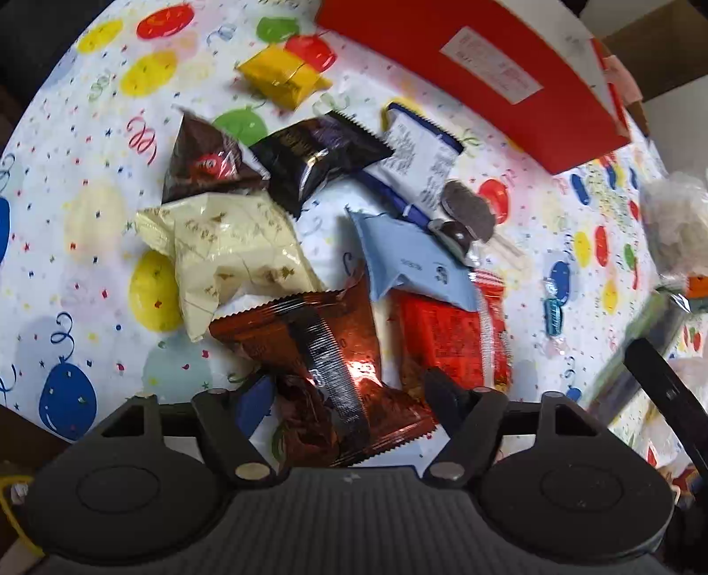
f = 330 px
The brown packet at pixel (310, 350) — depth in millimeters?
Answer: 133
Need the camera-distance difference: the spot at pixel (527, 141) minus the spot at pixel (176, 353). I need it in millimeters.
Answer: 104
Measure the straight-line distance from the spot at pixel (265, 432) to the brown packet at pixel (310, 350). I need it in millimeters.
Answer: 74
Is the distance from the camera to the spot at pixel (506, 228) greater than the distance to the spot at pixel (381, 164)? Return a boolean.
Answer: True
What distance separates the spot at pixel (441, 192) from the camera in millimeters?
Answer: 217
What's the camera's distance to the spot at pixel (530, 335) in millimeters?
Answer: 251
